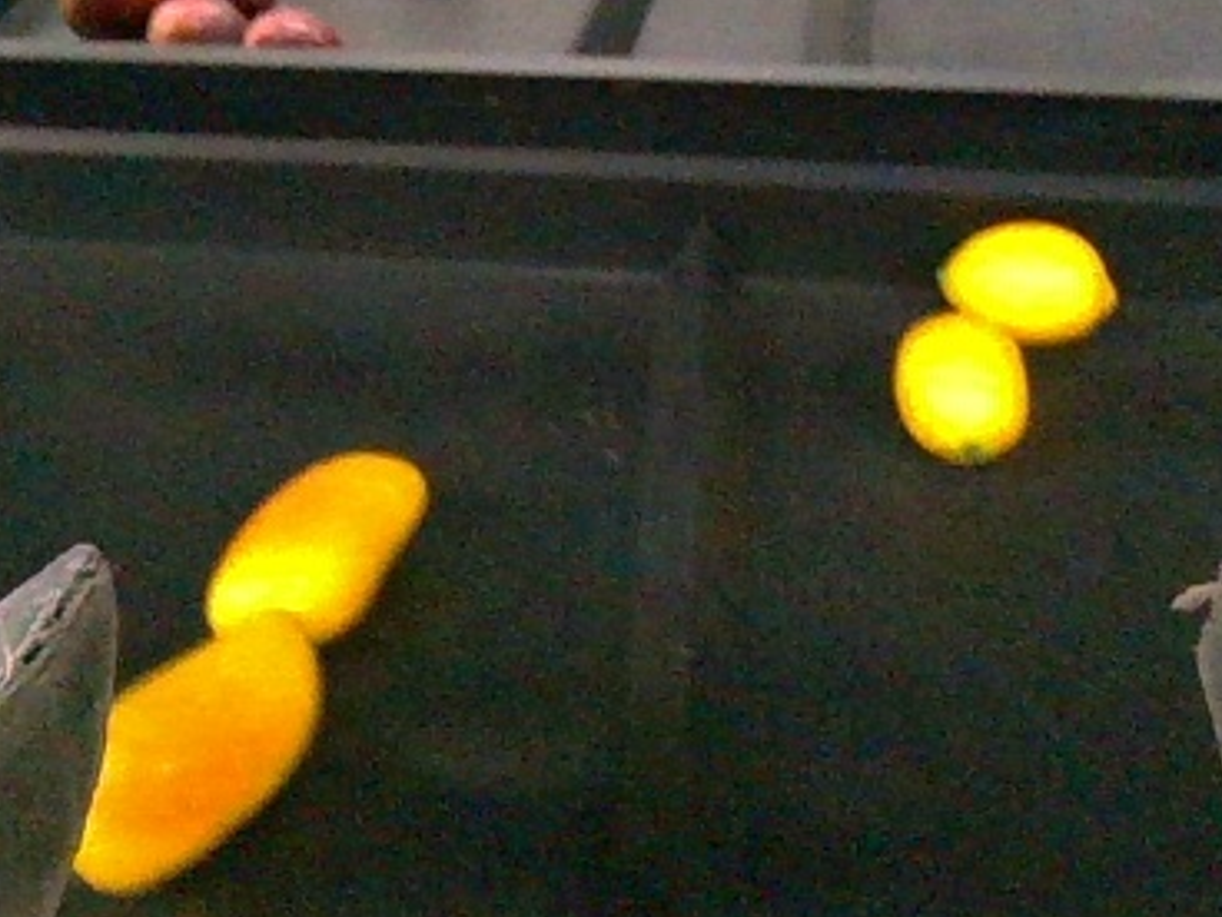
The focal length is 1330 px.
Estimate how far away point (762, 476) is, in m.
0.67
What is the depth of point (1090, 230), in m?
0.77
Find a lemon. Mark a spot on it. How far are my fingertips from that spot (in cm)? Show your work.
Where the fingertips would meet: at (652, 604), depth: about 10.0 cm
Lemon: at (1031, 277), depth: about 73.5 cm
Forward = object depth - fingertip depth = 73.5 - 10.0 = 63.5 cm
Right of the fingertips: about 26.0 cm
Down from the fingertips: about -3.9 cm
Total distance = sqrt(forward^2 + right^2 + down^2) = sqrt(63.5^2 + 26.0^2 + (-3.9)^2) = 68.7 cm
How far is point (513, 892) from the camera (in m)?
0.50
